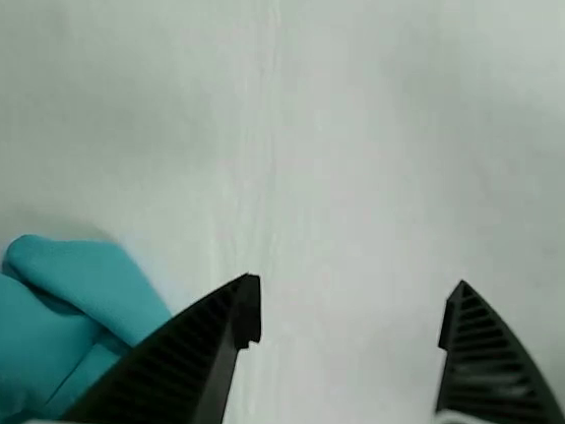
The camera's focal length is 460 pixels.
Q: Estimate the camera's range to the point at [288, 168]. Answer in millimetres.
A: Around 239 mm.
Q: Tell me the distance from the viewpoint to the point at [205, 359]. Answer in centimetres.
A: Around 9.5 cm.
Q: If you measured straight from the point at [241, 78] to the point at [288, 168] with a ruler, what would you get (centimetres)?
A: Around 5.2 cm.
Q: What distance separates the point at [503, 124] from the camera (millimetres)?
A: Around 233 mm.
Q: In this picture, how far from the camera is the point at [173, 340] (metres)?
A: Around 0.099 m.
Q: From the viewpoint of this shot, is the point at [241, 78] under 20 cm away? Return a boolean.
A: False
